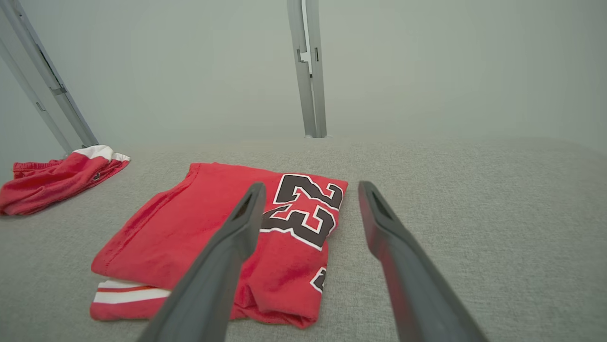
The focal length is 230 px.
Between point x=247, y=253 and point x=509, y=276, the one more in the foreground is point x=247, y=253.
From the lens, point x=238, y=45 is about 695 mm away.
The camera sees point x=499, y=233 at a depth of 221 mm.
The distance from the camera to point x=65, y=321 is 204 mm.
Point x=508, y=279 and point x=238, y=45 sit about 777 mm from each other.
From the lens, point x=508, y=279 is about 184 mm away.
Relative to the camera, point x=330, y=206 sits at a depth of 238 mm.
